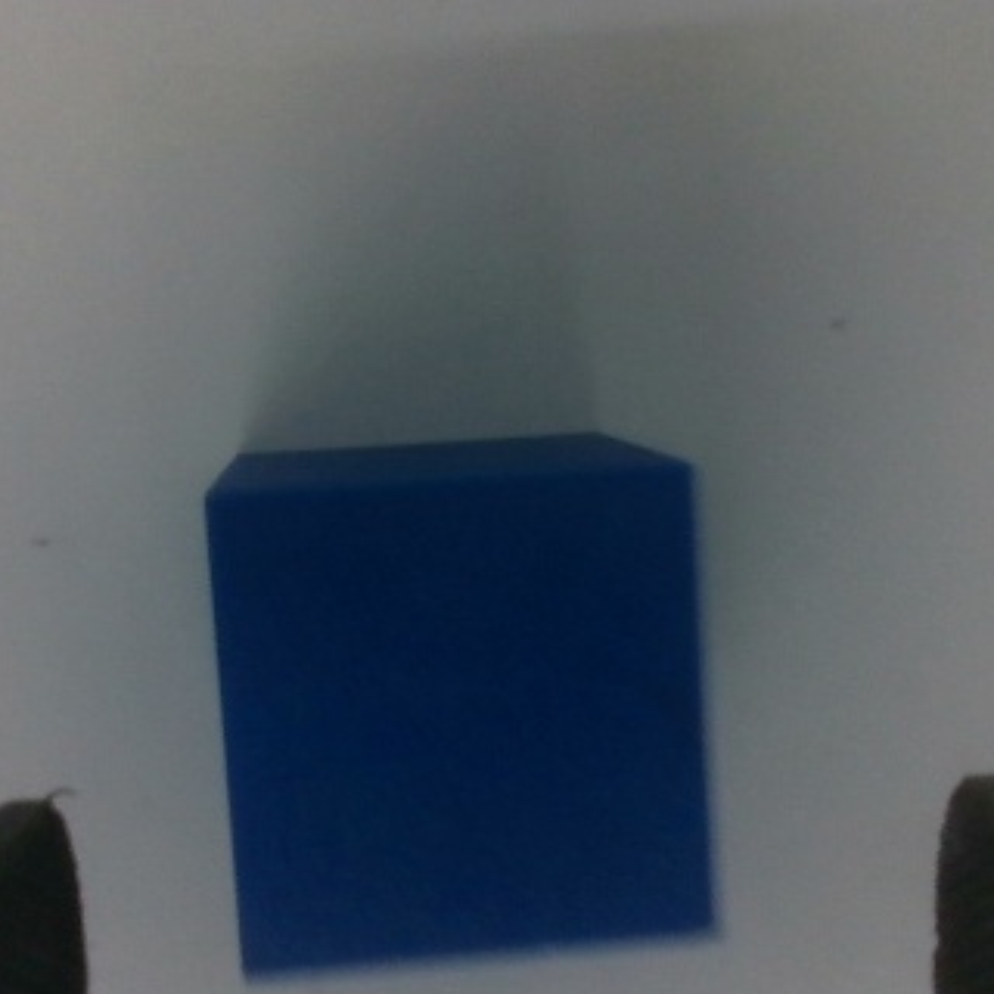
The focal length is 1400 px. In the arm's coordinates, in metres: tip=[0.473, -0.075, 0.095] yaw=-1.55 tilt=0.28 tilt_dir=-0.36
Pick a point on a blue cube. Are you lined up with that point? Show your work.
Blue cube: at (461, 706)
Going straight down, the gripper lands at: (482, 787)
Gap right in the image ≈ -0.002 m
Gap up in the image ≈ 0.008 m
Image right, in the arm's axes = (cos(yaw), sin(yaw)) = (cos(-1.55), sin(-1.55)) = (0.021, -1.000)
Image up, in the arm's axes = (-sin(yaw), cos(yaw)) = (1.000, 0.021)
Move = gap right × image right + gap up × image up = -0.002 × (0.021, -1.000) + 0.008 × (1.000, 0.021) = (0.008, 0.002) m
New position = tip + move = (0.473, -0.075) + (0.008, 0.002) = (0.481, -0.073) m
Length of the move = √(0.008² + 0.002²) = 0.008 m
Lined up (within 0.02 m)? 0.008 < 0.02, so yes
